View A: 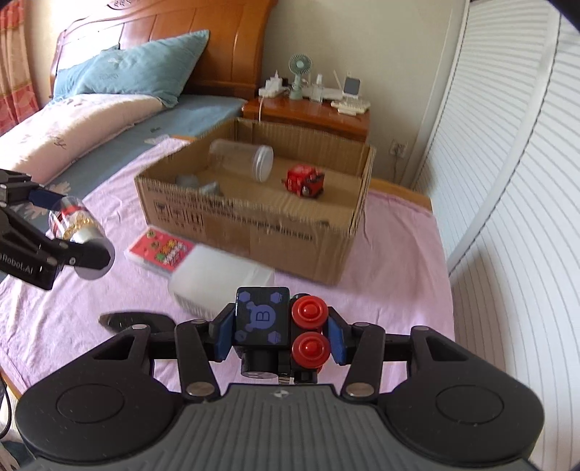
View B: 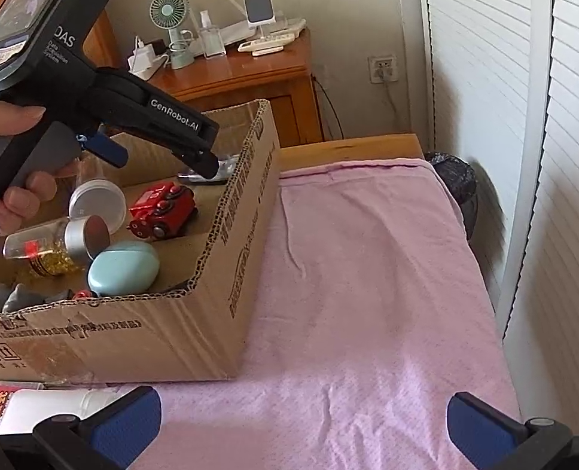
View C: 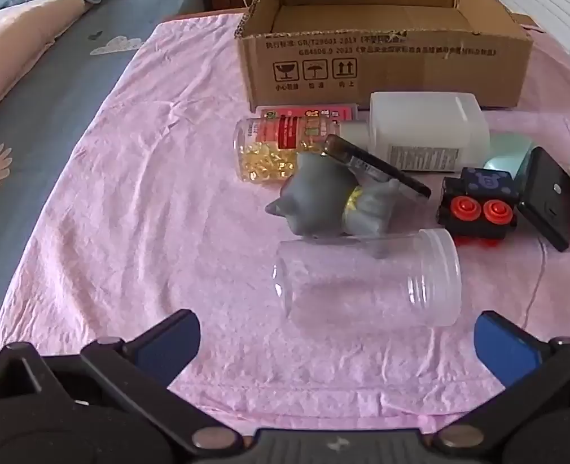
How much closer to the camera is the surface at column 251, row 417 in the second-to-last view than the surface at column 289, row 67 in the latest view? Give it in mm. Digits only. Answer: 93
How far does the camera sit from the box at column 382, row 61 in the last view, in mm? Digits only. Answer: 311
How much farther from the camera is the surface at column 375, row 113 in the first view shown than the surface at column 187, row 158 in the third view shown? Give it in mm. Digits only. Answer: 792
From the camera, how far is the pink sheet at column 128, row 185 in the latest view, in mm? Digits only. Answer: 324
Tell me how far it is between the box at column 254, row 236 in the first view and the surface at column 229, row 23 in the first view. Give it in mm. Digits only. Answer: 1148
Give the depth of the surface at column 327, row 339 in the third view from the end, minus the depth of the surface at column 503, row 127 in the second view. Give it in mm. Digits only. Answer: -595
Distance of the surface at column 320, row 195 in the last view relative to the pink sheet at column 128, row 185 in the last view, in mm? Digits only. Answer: 170
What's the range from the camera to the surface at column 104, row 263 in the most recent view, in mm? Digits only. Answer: 276
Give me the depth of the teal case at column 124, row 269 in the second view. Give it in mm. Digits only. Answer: 297
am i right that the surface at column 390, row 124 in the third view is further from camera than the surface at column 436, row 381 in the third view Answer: Yes.
